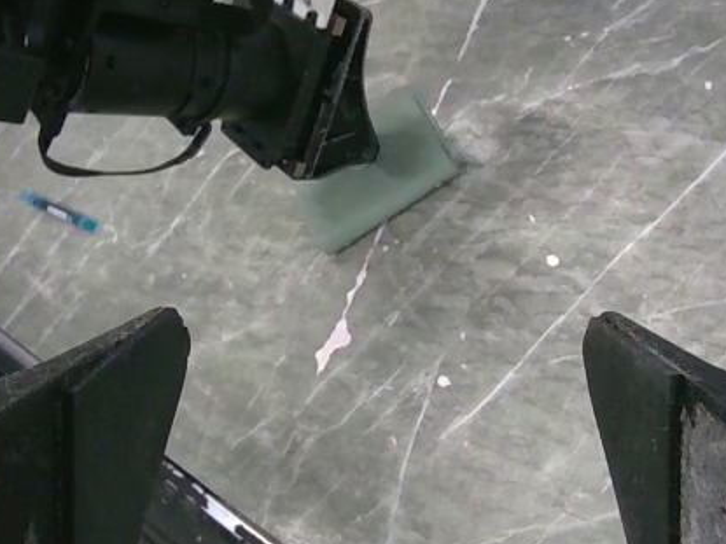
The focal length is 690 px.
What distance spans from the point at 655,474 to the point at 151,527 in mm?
455

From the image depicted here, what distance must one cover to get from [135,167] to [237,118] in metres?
0.279

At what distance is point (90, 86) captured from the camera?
28.4cm

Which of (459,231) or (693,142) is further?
(459,231)

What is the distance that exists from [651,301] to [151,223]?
0.394m

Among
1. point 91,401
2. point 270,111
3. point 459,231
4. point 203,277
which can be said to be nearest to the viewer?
point 91,401

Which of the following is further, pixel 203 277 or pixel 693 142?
pixel 203 277

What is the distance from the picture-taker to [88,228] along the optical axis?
0.611m

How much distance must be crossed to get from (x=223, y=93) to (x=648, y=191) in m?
0.232

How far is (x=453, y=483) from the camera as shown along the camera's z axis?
388mm

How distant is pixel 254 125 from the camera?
0.369m

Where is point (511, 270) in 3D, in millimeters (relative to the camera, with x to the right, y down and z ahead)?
(88, -1, 401)

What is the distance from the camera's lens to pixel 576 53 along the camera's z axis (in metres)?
0.414

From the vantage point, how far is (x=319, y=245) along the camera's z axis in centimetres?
47.7

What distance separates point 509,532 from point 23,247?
0.511 meters

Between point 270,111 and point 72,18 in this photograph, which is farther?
point 270,111

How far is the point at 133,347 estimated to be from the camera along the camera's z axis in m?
0.128

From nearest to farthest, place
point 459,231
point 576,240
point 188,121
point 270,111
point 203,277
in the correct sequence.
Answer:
point 188,121 < point 270,111 < point 576,240 < point 459,231 < point 203,277

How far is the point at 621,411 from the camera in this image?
120 mm

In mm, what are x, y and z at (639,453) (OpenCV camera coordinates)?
(45, 30, 111)

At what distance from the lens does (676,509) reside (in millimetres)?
97

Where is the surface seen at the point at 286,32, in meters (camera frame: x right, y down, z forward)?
(-0.038, -0.119, 0.340)

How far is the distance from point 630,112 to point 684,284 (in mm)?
107
